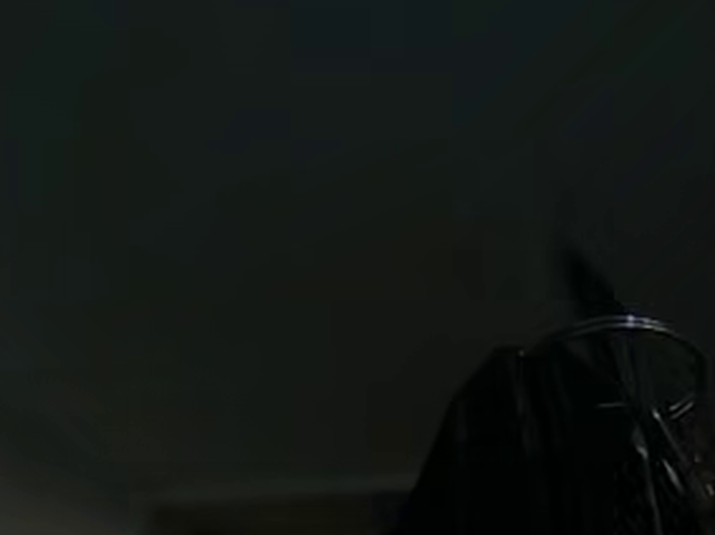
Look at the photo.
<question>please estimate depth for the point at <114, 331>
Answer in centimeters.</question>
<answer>approx. 75.6 centimeters</answer>
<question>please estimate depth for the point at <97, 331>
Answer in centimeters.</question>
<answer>approx. 76.0 centimeters</answer>
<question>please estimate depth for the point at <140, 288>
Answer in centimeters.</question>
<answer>approx. 70.8 centimeters</answer>
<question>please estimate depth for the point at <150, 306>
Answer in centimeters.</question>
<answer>approx. 72.5 centimeters</answer>
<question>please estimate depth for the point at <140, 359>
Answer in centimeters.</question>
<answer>approx. 78.0 centimeters</answer>
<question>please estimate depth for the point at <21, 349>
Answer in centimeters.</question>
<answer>approx. 79.0 centimeters</answer>
